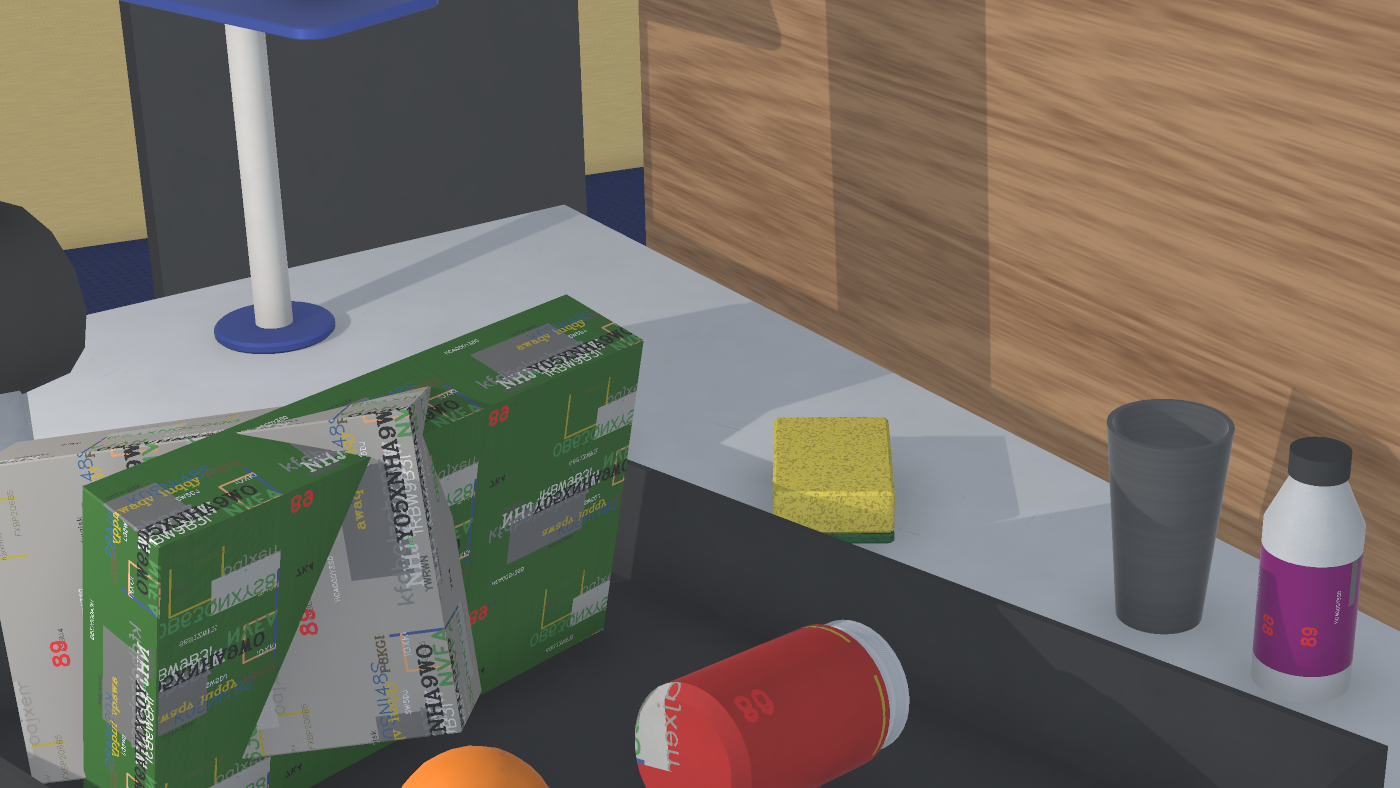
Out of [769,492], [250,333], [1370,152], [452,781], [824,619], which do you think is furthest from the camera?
[250,333]

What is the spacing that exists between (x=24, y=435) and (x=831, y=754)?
0.50 m

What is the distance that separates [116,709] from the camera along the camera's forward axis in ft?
3.47

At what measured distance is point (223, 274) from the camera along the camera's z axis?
287.1 centimetres

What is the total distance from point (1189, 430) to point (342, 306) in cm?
70.1

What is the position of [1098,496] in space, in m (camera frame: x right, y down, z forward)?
(0.238, 0.061, 1.419)

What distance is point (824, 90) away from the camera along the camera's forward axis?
173.3cm

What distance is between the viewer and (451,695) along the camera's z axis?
1082 millimetres

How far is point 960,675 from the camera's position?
3.863 ft

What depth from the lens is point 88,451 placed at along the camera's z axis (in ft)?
3.53

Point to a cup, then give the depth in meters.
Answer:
(1165, 508), 1.229 meters

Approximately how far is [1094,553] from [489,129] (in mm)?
1783

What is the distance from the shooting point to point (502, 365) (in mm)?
1146

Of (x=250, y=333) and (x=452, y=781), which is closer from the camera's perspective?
(x=452, y=781)

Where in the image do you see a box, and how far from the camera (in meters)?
(273,513), 1.032 meters

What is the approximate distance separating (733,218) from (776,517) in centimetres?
67.4

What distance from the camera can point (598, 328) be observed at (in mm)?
1188

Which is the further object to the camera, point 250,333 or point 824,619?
point 250,333

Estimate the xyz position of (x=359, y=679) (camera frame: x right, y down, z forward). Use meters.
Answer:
(-0.155, 0.130, 1.083)
